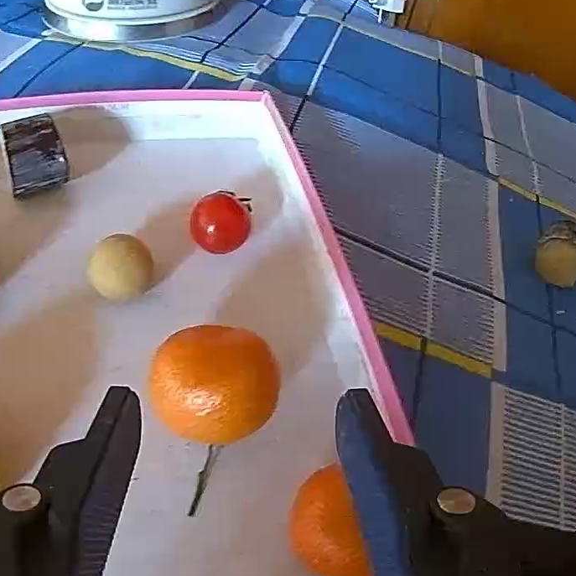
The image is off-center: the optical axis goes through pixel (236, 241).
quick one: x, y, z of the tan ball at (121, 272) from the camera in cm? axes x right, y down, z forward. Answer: (-4.3, 0.3, 18.9)
